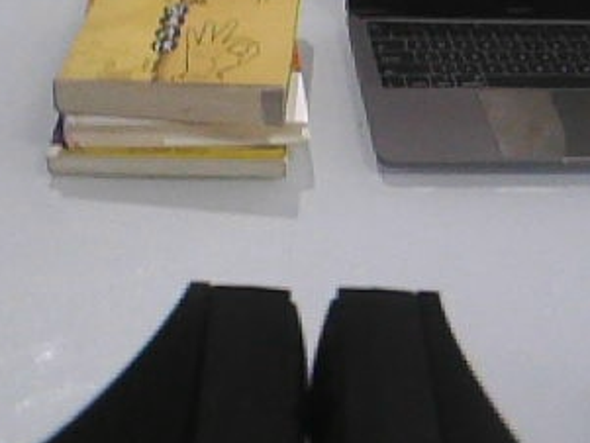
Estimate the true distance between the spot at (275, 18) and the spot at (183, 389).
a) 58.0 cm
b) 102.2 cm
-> a
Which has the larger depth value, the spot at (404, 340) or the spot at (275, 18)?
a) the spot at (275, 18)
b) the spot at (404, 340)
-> a
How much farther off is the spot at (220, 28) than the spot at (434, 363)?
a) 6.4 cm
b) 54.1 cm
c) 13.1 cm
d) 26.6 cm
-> b
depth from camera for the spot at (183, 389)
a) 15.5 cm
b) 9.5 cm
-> b
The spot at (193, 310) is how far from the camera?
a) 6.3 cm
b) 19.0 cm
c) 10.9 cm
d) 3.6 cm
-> c
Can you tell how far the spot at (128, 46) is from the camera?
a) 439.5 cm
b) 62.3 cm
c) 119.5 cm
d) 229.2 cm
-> b
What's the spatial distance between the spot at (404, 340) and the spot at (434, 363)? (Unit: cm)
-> 0.4 cm
